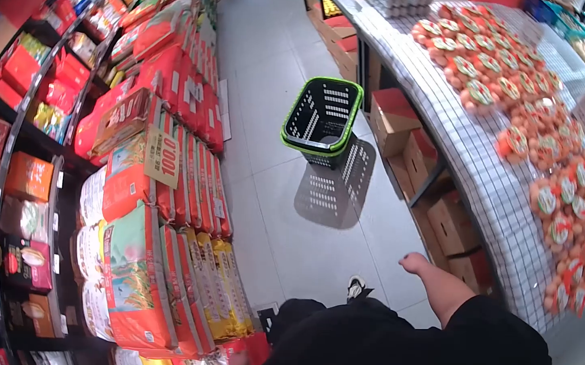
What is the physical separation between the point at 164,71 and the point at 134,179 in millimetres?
791

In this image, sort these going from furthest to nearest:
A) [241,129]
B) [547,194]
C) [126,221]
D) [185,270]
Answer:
[241,129], [185,270], [126,221], [547,194]

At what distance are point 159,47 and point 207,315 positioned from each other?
1912 mm

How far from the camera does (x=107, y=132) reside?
3.270 ft

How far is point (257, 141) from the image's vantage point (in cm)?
195.3

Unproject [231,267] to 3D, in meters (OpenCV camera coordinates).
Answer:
(-0.423, 0.567, 1.572)

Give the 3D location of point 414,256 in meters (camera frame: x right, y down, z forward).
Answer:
(0.376, 0.233, 0.676)

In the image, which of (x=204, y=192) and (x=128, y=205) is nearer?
(x=128, y=205)

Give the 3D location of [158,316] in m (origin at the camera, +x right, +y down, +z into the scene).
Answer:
(-0.536, 0.509, 0.754)

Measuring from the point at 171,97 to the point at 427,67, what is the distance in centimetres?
139.6

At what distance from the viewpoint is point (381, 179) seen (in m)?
1.619

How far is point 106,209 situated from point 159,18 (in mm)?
1681

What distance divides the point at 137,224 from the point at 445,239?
1555 mm

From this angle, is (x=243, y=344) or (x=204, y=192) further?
(x=204, y=192)

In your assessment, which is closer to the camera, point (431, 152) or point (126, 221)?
point (126, 221)

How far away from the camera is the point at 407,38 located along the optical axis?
880 millimetres

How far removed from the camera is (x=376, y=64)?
1.264 meters

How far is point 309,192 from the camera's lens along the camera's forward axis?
5.603 feet

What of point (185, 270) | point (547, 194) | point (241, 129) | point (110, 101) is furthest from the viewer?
point (241, 129)

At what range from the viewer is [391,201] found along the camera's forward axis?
153.4cm

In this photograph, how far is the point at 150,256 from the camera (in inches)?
33.64

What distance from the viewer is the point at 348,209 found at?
160.7 centimetres

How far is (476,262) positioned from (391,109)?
951mm
